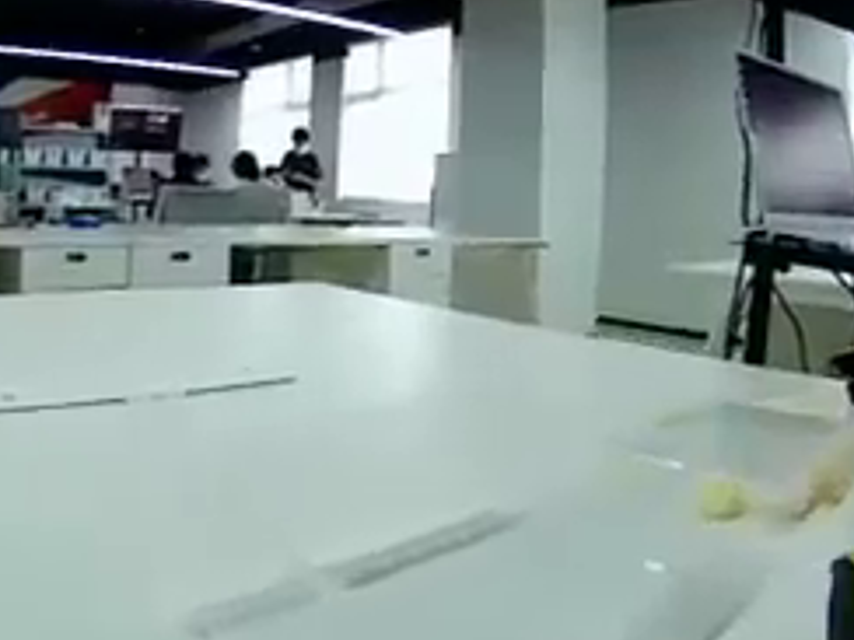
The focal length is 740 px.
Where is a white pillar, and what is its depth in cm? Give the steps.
Location: (533, 12)
Edge pixels: (460, 141), (603, 141)
Apparent size = 603 − 460 = 143 px
Actual size ≈ 96.8 cm
Distance = focal length × actual size / apparent size = 740 × 96.8 / 143 = 500.9 cm
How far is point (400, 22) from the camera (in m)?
5.72
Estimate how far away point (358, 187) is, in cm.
585.6
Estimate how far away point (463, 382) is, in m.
0.70
